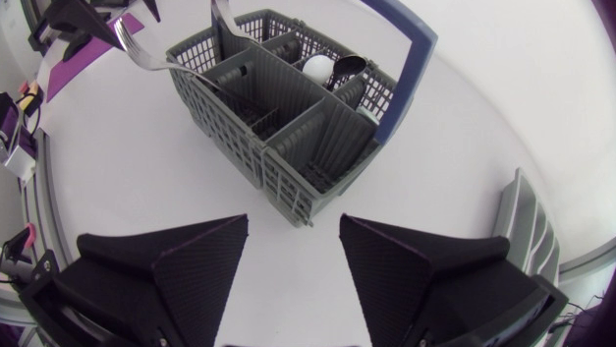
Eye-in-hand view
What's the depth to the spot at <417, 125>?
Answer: 14 in
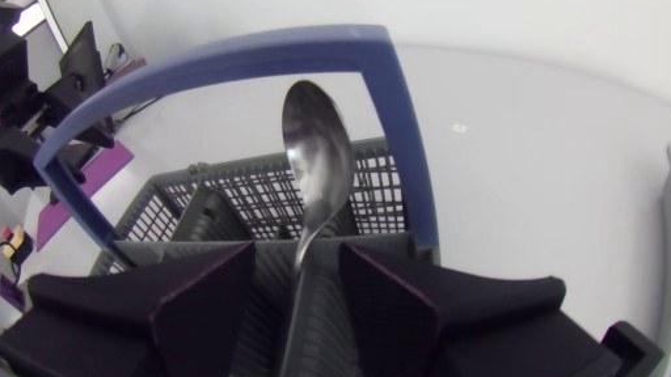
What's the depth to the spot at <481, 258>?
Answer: 9 in
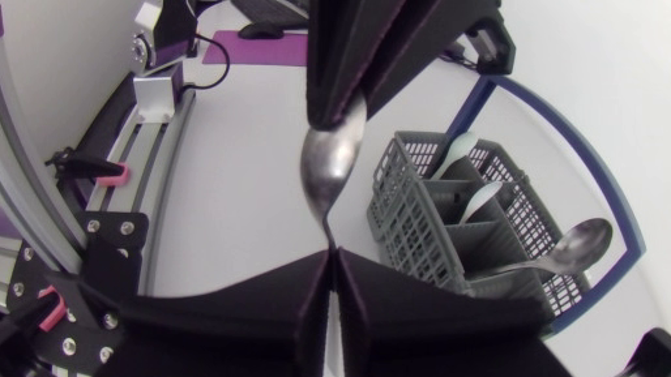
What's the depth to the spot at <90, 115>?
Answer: 48 in
